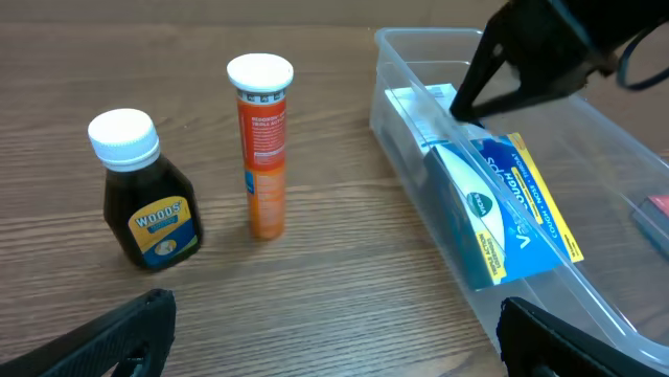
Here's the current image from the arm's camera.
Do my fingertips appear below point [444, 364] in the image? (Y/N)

N

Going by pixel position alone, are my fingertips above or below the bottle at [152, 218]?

below

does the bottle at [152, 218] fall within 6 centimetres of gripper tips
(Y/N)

N

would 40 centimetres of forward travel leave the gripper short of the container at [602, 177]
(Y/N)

N

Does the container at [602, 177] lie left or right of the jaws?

right

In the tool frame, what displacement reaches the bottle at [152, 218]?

10.9 centimetres to the left / 3.1 centimetres down / 10.2 centimetres forward

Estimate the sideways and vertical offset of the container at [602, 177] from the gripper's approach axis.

21.1 centimetres to the right / 3.6 centimetres down

